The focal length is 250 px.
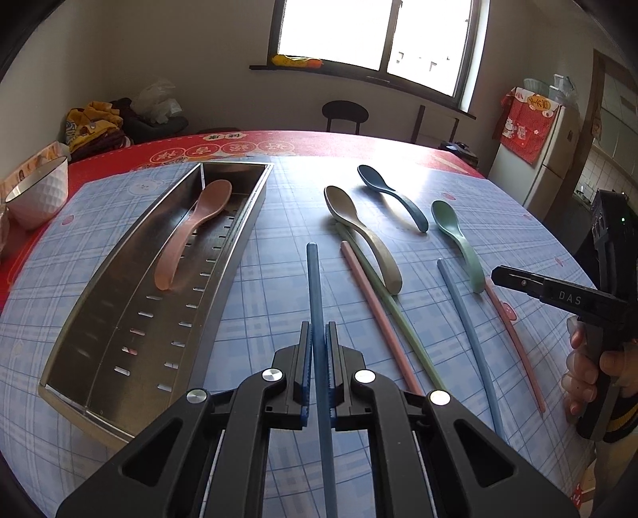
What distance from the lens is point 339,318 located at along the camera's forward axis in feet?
0.560

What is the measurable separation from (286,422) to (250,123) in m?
1.319

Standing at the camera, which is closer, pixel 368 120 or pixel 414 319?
pixel 414 319

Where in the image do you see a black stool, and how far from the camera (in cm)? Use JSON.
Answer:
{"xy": [345, 114], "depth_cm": 110.4}

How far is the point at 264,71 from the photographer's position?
0.910 metres

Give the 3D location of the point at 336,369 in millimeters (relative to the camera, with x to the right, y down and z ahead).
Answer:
(7, 38, 83)

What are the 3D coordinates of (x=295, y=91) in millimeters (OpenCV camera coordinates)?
(-111, -889, 1021)

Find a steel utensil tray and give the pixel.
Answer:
(239, 243)

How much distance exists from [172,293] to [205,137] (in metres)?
0.464

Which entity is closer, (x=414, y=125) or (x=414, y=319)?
(x=414, y=319)

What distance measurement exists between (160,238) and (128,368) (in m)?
0.123

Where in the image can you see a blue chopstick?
(313, 279)

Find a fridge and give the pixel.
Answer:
(550,159)

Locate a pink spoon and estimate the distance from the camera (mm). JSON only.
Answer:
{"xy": [213, 199], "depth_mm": 239}

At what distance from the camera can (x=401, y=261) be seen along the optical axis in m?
0.227

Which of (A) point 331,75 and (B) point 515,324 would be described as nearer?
(B) point 515,324

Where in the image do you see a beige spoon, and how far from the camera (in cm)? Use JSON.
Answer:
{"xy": [376, 246], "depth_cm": 20.5}

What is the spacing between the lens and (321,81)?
101.4 centimetres

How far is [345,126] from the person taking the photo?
1.194 metres

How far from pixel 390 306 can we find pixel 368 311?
0.059 feet

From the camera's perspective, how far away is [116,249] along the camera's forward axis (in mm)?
133

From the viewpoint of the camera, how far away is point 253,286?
18.1cm

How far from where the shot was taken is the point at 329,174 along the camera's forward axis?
1.162ft
